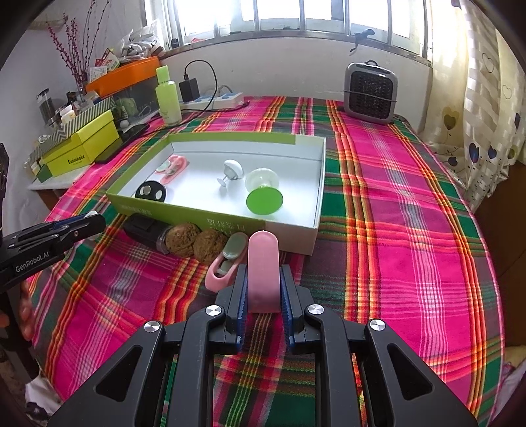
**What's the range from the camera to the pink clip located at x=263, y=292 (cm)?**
around 10.3 cm

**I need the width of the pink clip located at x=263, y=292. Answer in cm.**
around 1.8 cm

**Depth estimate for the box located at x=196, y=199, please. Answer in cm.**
around 22.0 cm

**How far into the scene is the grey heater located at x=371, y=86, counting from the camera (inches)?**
around 12.0 in

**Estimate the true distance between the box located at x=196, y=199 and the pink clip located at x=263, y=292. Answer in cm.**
around 15.2 cm

